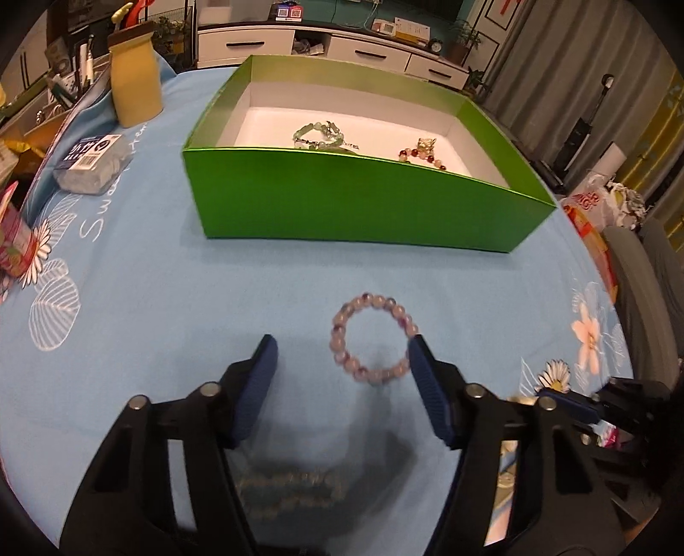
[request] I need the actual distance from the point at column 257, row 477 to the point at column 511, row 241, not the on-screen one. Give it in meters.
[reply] 0.261 m
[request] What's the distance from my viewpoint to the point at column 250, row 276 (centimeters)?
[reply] 15.6 cm
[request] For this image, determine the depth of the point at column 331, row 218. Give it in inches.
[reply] 6.3 in
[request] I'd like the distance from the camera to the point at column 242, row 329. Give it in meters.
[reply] 0.138 m
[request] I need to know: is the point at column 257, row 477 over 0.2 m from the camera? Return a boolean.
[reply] false
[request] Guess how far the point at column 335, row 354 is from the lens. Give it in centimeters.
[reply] 14.3 cm
